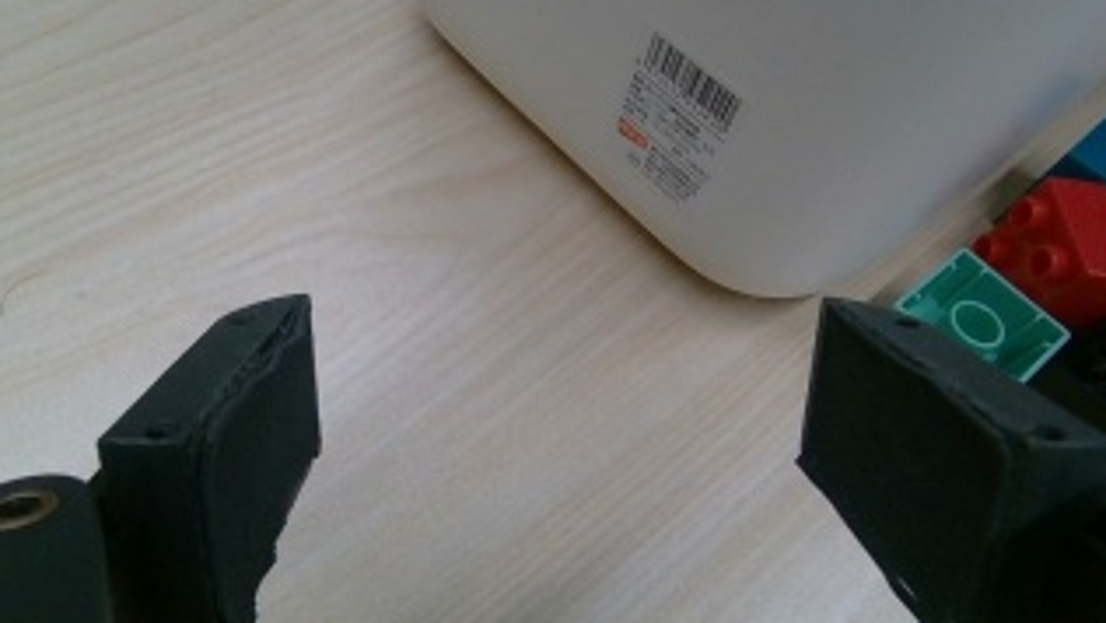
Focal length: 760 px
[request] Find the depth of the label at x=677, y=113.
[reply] The label at x=677, y=113 sits about 0.164 m away.
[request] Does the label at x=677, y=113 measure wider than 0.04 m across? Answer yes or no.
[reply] No
